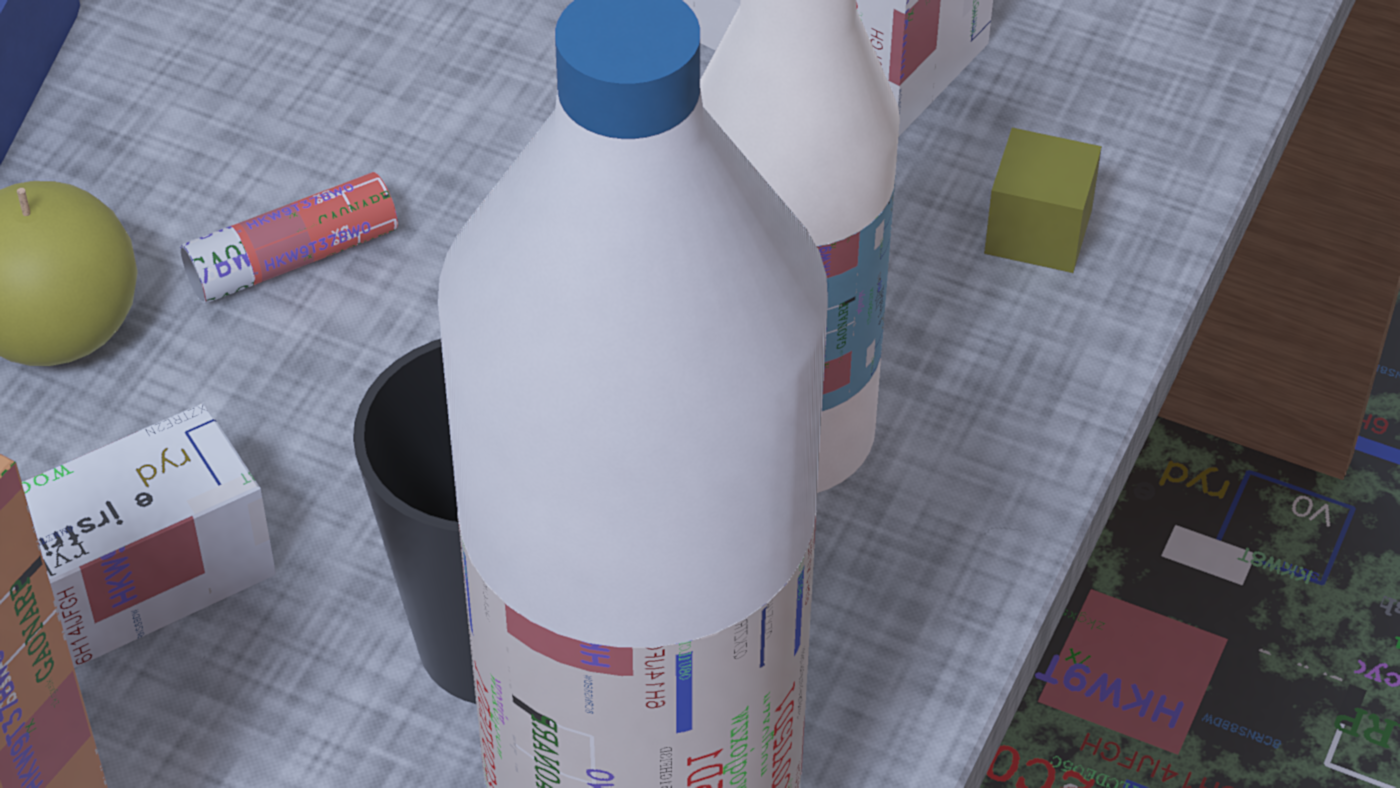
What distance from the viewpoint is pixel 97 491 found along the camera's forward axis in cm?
85.9

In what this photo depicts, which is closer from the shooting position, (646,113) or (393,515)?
(646,113)

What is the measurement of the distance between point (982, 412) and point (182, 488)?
25.7 centimetres

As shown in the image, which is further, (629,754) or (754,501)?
(629,754)

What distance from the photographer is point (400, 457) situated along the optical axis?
836 millimetres

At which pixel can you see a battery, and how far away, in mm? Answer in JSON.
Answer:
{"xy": [289, 237], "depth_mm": 961}

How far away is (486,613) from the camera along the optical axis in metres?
0.712

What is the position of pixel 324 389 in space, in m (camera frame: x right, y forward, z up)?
(-0.121, 0.943, 0.001)

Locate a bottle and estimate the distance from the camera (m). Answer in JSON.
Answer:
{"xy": [635, 431], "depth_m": 0.629}

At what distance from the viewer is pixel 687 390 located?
24.71 inches

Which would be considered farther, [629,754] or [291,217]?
[291,217]

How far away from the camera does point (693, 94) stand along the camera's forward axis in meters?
0.603

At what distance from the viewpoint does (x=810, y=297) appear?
2.127 ft

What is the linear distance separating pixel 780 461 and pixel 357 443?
18.0 centimetres

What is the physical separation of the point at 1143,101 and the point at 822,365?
0.397 meters

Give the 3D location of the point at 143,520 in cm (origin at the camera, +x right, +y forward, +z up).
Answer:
(-16.3, 85.3, -3.7)

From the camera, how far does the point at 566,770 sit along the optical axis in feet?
2.418

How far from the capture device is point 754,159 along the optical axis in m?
0.807

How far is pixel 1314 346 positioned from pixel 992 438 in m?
0.889
